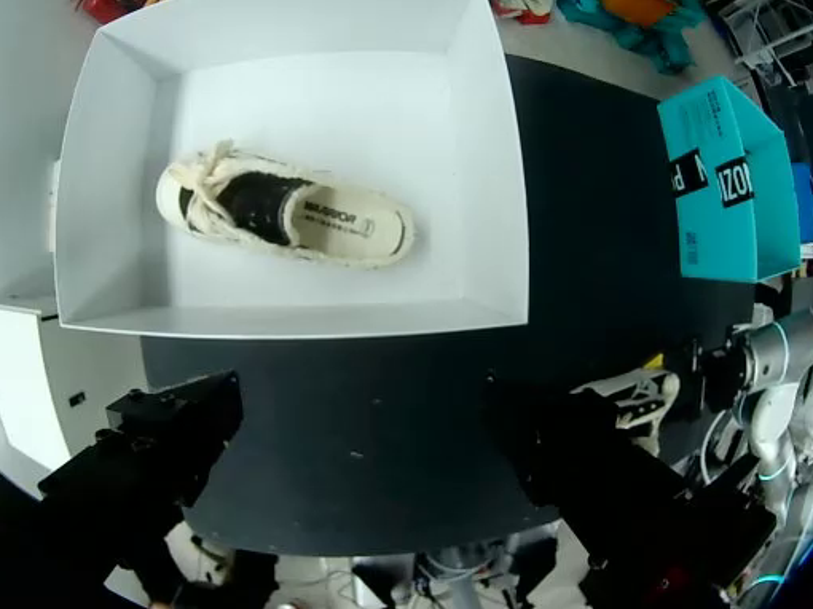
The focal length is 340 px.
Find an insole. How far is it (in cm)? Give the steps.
Location: (348, 223)
Endpoints: (345, 258), (352, 190)
Size in the image = sqrt((352 - 345)**2 + (258 - 190)**2) = 68 px
True size ~ 6.5 cm
Distance from the camera = focal length * true size / size in the image = 340 * 6.5 / 68 = 32.5 cm
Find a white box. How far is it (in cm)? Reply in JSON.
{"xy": [362, 75], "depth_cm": 34.2}
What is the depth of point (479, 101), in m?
0.26
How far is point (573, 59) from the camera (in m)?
1.10
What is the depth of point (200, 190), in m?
0.26
